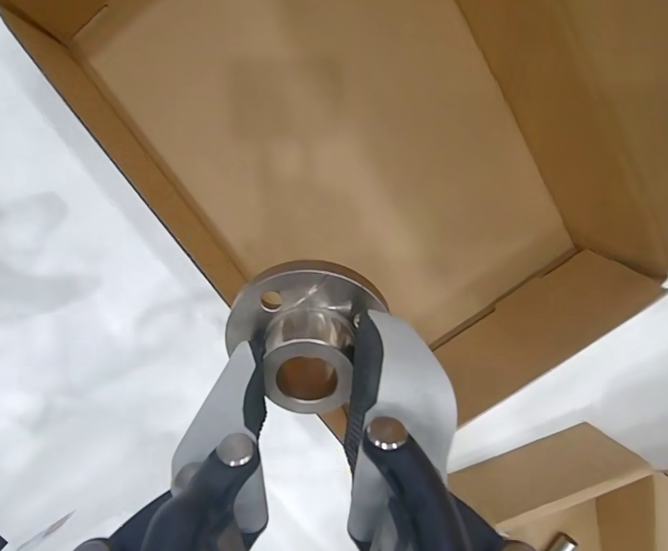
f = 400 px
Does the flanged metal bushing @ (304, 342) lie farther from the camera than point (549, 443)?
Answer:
nope
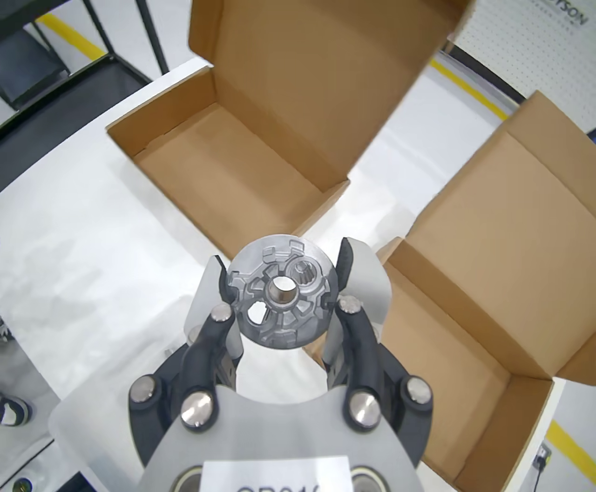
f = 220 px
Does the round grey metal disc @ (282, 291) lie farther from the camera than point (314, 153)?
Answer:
nope
